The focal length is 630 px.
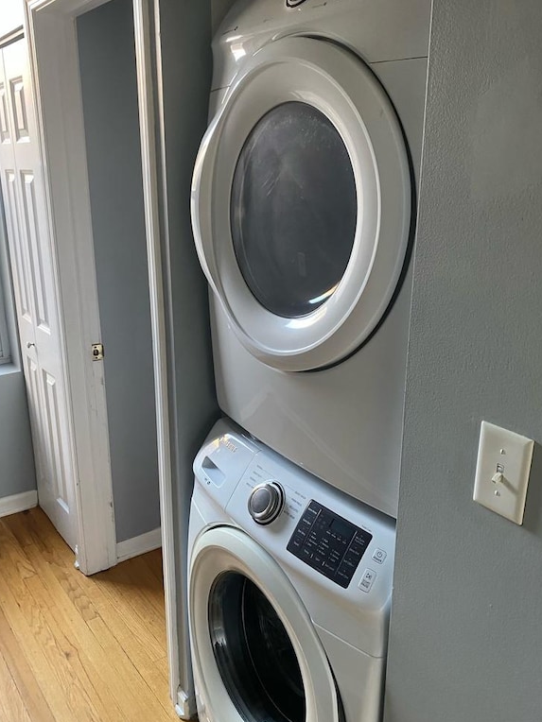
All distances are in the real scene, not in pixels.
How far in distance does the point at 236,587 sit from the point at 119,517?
3.47 feet

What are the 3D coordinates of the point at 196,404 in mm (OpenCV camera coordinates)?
(-181, 106, 1526)

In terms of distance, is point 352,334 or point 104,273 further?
point 104,273

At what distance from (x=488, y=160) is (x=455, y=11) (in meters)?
0.18

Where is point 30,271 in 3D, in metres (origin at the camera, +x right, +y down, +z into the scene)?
(-0.89, -0.33, 2.33)

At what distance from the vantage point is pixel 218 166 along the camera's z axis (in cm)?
123

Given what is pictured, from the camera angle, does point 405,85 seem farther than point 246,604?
No

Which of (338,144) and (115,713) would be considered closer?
(338,144)

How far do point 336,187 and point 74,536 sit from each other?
1.94 m

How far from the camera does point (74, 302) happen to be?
6.94 ft

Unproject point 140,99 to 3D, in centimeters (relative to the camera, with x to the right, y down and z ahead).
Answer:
(-29, -58, 139)

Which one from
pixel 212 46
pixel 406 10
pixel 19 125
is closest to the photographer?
pixel 406 10

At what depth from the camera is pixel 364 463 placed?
3.58 feet

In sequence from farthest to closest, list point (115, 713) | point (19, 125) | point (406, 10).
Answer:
point (19, 125) > point (115, 713) > point (406, 10)

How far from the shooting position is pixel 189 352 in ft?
4.89

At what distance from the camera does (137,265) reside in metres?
2.23

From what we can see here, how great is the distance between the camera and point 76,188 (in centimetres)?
203

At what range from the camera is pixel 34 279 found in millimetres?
2308

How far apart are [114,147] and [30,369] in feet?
3.19

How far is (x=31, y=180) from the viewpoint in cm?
214

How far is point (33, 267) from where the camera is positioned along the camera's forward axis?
7.51 feet

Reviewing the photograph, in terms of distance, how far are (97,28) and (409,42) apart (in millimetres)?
1454

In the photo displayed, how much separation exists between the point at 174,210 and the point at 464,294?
2.60 feet
